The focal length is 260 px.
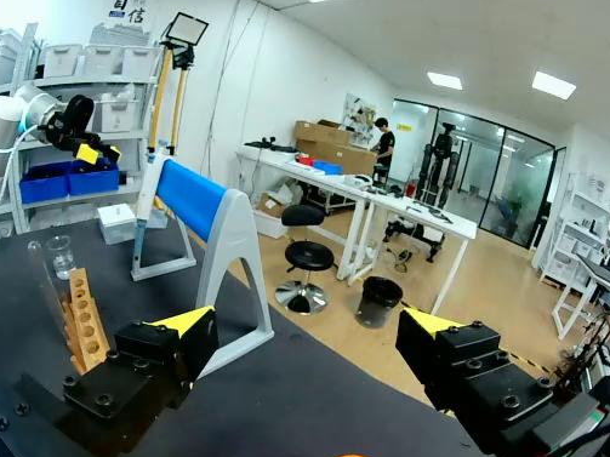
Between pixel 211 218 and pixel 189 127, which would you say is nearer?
pixel 211 218

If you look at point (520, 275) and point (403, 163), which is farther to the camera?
point (403, 163)

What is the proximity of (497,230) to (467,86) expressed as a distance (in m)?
3.020

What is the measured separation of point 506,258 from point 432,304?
7.987 ft

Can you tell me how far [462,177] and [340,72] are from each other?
335.6cm

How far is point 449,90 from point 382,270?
4062mm

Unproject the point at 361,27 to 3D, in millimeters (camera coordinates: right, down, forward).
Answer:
(723, -2584, 2482)

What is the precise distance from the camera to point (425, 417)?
0.285 m

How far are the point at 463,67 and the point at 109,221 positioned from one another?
4.219m

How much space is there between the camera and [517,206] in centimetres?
393.5

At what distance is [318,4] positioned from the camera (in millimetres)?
2070

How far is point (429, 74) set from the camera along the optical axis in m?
3.477

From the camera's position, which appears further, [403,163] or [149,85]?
[403,163]

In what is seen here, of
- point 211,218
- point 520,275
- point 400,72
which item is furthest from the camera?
point 400,72

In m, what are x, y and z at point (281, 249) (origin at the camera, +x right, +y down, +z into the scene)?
(-0.217, 0.193, 2.400)

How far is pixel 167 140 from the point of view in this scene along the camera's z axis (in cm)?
214.1

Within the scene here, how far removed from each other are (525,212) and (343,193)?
4.704m

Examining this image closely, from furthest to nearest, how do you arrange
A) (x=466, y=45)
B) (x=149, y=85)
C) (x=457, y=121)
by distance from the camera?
(x=457, y=121) → (x=466, y=45) → (x=149, y=85)

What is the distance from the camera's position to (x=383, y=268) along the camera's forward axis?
2419 mm

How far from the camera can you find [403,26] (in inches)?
84.02

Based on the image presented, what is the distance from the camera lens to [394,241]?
3115mm

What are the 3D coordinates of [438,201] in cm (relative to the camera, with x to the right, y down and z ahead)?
(162.8, -31.9, 281.8)

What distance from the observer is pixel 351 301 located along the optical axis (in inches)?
72.64
